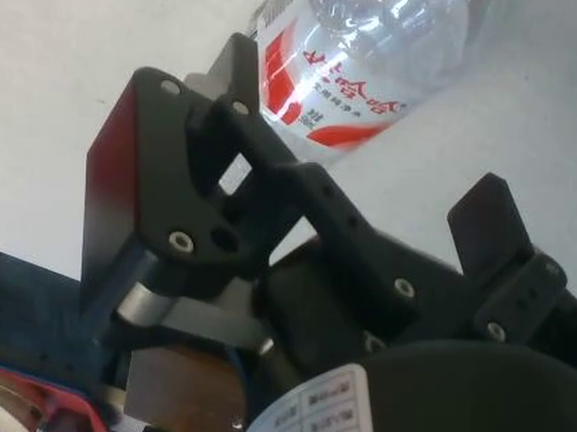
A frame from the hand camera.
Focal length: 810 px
Question: What's the depth of the bottle at (384, 27) in this frame?
Answer: 24.9 centimeters.

Question: Nearer to camera: pixel (22, 176), or pixel (15, 47)?
Answer: Pixel (15, 47).

Question: Along the viewing direction, how far away is pixel (34, 7)?
Answer: 38.6 centimeters.

